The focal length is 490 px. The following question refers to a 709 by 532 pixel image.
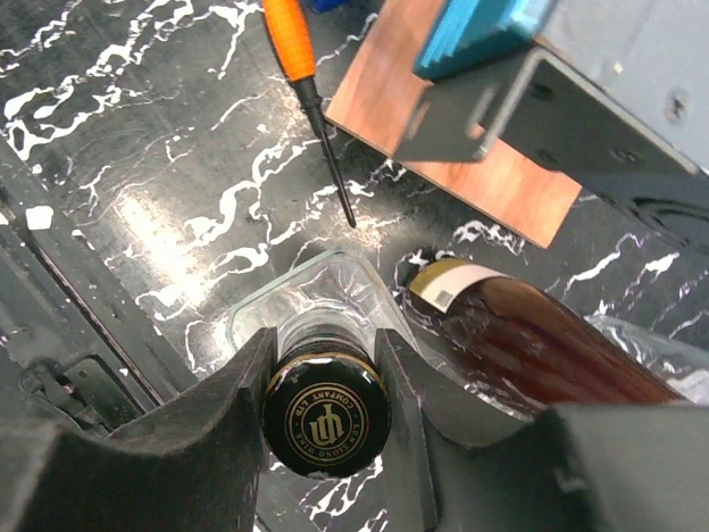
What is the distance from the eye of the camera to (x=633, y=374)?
0.213 meters

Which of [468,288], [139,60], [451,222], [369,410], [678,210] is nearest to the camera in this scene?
[369,410]

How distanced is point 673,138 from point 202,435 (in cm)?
9.3

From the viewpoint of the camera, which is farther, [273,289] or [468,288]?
[273,289]

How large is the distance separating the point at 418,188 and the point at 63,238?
289 millimetres

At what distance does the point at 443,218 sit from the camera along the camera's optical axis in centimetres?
42.7

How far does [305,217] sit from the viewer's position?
40.4 cm

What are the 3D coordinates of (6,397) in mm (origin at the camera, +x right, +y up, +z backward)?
(-281, -106, -381)

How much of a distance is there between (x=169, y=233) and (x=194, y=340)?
90 millimetres

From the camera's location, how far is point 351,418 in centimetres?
7.8

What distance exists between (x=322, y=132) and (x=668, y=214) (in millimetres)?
304

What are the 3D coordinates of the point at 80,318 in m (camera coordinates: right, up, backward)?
(-0.222, -0.043, -0.387)

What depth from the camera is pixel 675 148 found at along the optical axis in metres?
0.090

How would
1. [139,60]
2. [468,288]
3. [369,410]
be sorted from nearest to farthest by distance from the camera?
[369,410]
[468,288]
[139,60]

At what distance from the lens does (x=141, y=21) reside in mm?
359

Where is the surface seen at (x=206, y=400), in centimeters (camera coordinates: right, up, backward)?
(-2.5, -2.2, -8.0)

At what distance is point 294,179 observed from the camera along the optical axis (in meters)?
0.398

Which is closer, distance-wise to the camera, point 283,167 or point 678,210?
point 678,210

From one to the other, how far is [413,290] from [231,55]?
231 millimetres

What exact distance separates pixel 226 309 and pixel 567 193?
30.6cm

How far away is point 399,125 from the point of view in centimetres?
39.4

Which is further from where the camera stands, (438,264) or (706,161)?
(438,264)

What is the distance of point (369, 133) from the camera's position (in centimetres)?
39.1
